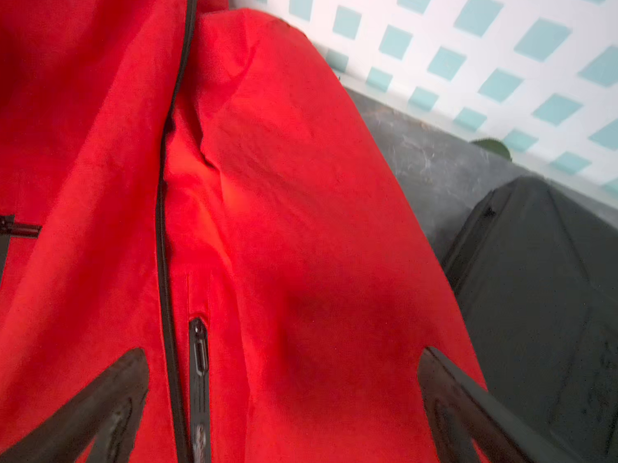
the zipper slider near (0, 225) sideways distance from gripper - 21 centimeters to the left.
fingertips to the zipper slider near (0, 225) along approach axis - 11 centimeters.
